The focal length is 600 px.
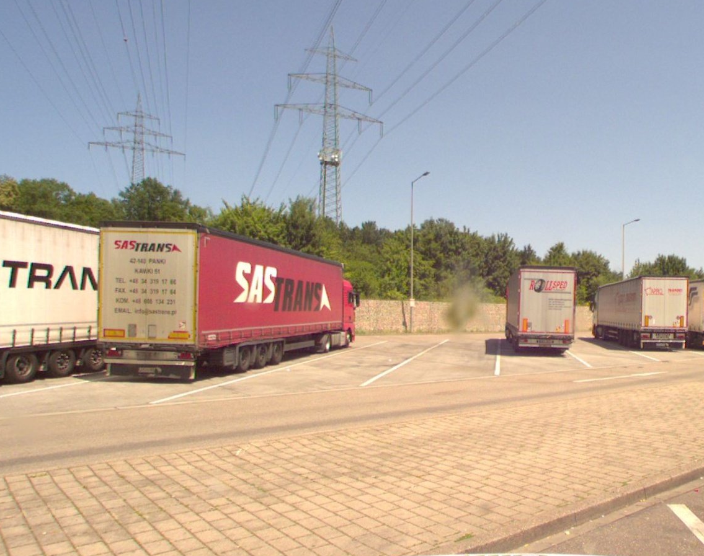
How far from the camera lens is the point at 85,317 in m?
18.9

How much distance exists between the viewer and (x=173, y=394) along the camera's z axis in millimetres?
14551

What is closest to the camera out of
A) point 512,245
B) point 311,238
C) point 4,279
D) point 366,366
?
point 4,279

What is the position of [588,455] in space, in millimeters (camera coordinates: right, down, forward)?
(2593, 1911, 6080)

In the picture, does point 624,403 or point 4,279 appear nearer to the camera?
point 624,403

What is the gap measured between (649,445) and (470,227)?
56.1 metres

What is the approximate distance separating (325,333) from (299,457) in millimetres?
20568

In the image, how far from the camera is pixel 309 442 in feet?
23.9

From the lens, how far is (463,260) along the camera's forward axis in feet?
187

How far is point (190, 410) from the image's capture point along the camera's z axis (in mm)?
11965

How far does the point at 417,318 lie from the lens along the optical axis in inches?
1951

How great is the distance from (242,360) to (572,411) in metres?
12.1

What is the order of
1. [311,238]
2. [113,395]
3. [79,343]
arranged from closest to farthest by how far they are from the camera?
1. [113,395]
2. [79,343]
3. [311,238]

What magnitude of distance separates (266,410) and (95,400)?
14.7 ft

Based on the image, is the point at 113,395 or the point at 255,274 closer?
the point at 113,395

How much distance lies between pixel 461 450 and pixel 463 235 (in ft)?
175

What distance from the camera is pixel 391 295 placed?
50.9 meters

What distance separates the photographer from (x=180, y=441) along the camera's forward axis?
8313mm

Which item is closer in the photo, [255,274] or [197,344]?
[197,344]

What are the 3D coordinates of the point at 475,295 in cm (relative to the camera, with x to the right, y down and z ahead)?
(1214, 165, 5675)

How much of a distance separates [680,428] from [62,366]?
1612 centimetres

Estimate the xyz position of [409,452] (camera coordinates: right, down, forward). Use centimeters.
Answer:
(67, 191, 656)

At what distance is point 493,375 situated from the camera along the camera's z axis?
58.7 ft
